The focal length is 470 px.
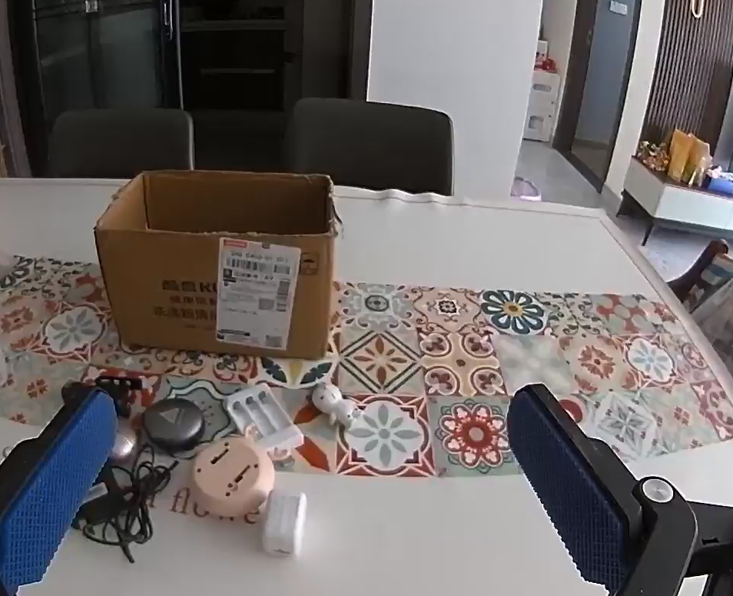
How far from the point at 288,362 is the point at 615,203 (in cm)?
292.5

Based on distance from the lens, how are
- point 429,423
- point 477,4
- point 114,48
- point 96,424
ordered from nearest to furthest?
point 96,424, point 429,423, point 477,4, point 114,48

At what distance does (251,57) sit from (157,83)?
1260 millimetres

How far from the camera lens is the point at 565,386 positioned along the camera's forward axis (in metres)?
0.512

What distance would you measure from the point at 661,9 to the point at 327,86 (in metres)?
2.081

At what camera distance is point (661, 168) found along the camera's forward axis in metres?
2.296

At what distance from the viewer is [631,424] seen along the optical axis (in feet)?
1.535

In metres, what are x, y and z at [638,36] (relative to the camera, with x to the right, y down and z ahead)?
(1.767, -1.554, 2.280)

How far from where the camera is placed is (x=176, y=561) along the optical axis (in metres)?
0.315

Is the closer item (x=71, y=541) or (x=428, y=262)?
(x=71, y=541)

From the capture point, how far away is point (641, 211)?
8.111 ft

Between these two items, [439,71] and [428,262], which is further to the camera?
[439,71]

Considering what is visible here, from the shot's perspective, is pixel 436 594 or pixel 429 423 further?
pixel 429 423

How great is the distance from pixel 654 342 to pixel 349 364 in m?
0.435

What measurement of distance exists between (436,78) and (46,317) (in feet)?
4.807

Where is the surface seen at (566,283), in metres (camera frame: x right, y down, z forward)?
(0.309, -0.017, 0.685)

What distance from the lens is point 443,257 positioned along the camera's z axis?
710mm

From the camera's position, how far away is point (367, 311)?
1.945 ft

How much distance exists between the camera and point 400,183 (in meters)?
1.026

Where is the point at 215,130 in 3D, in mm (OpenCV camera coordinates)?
(-1040, -1161, 3028)

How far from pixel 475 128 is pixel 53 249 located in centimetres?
148.3

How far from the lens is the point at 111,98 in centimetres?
162.3

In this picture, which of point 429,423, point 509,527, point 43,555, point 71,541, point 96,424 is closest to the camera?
point 43,555
